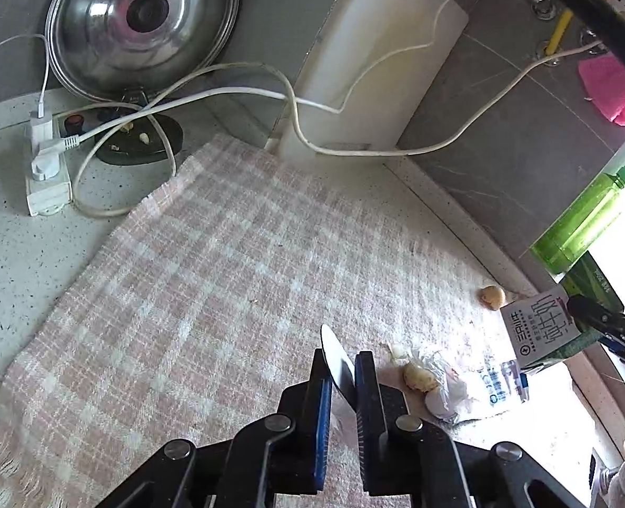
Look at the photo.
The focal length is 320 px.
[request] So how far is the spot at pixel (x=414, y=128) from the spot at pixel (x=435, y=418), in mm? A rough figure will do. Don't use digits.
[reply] Five hundred twenty millimetres.
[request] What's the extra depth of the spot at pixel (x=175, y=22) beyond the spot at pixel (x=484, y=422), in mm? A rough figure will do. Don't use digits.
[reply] Seventy-eight millimetres.
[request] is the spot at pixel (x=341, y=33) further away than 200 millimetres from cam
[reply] Yes.
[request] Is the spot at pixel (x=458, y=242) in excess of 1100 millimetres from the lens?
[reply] No.
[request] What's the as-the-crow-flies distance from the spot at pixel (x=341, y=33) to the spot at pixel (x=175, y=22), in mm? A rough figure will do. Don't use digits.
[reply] Two hundred forty-five millimetres.
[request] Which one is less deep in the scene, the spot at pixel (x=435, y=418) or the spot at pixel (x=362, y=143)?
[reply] The spot at pixel (x=435, y=418).
